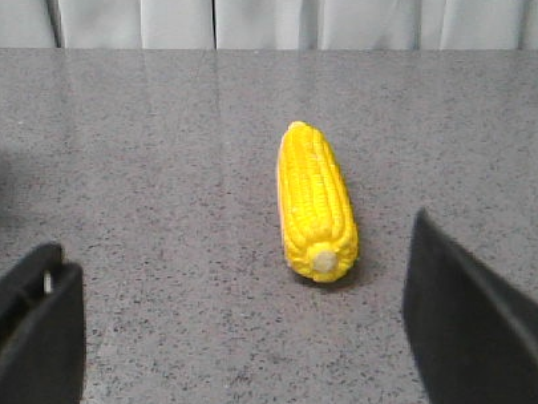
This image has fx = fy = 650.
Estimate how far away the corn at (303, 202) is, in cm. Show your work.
Actual size ≈ 4.5 cm
Opposite edges: (279, 205), (348, 197)
Size in the image = √((348 - 279)² + (205 - 197)²) = 69 px
Depth = focal length · actual size / size in the image = 650 · 4.5 / 69 = 42.4 cm
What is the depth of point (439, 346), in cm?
9.9
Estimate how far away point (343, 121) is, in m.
0.621
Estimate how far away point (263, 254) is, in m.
0.449
